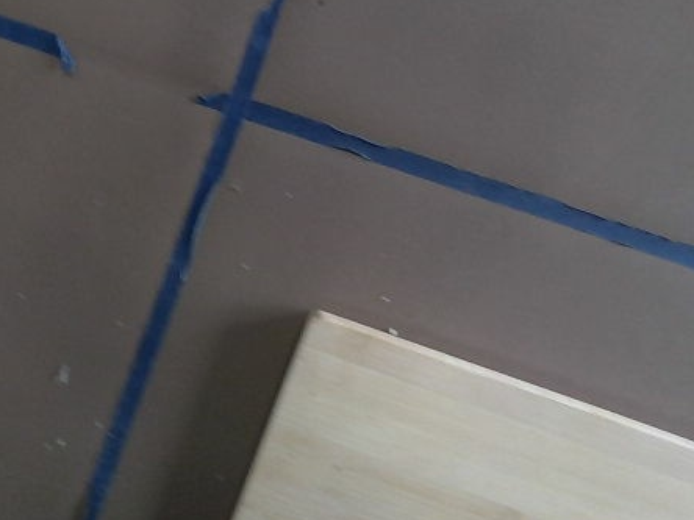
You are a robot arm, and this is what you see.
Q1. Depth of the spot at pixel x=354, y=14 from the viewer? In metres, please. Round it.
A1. Somewhere near 0.33 metres.

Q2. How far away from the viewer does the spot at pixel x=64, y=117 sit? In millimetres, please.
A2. 336 millimetres, roughly.

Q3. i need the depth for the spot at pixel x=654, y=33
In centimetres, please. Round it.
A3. Looks like 33 centimetres.

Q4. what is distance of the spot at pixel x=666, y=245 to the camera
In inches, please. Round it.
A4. 14 inches or so.

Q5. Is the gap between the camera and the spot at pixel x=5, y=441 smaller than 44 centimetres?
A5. Yes

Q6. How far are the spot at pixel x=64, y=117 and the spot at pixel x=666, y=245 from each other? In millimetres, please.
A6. Approximately 291 millimetres.

